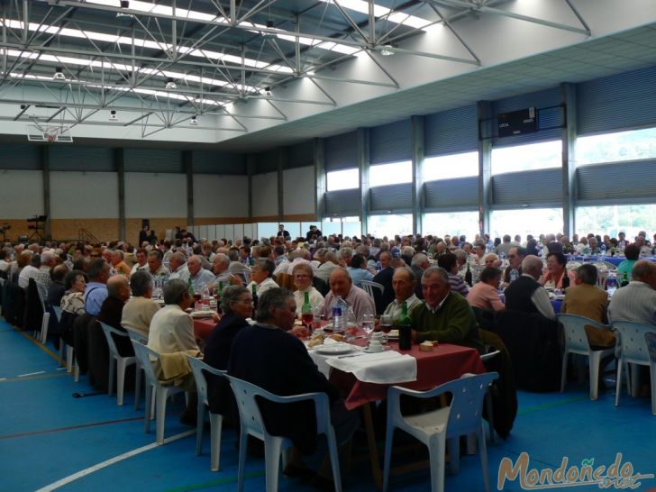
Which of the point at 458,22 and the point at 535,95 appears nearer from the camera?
the point at 458,22

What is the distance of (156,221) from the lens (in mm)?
28312

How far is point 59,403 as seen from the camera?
18.9ft

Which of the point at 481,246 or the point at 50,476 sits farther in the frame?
the point at 481,246

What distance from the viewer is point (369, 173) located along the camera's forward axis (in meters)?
23.6

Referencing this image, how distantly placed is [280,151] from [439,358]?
24.9m

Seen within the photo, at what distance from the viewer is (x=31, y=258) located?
10.4 m

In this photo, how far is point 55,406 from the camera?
222 inches

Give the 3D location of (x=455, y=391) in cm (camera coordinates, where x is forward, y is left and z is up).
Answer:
(312, -65, -74)

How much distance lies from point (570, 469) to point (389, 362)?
1478 millimetres

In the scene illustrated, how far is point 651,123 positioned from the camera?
14984mm

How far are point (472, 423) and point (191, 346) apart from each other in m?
2.28

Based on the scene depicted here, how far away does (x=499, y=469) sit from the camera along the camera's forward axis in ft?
13.0

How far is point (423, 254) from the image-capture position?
8.27m

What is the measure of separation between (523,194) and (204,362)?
1570cm

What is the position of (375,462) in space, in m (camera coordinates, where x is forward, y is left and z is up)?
(3.71, -0.29, -1.31)

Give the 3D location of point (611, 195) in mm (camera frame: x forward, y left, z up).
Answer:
(15992, -7366, 1300)

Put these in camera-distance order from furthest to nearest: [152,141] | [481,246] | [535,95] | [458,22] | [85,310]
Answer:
[152,141] → [535,95] → [458,22] → [481,246] → [85,310]

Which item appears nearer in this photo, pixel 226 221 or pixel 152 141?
pixel 152 141

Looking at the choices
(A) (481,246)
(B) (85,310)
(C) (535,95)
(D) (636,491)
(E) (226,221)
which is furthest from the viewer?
(E) (226,221)

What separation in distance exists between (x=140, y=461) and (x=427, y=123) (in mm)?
18101

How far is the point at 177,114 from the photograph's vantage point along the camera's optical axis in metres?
24.6

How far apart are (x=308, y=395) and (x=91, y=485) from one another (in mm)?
1706
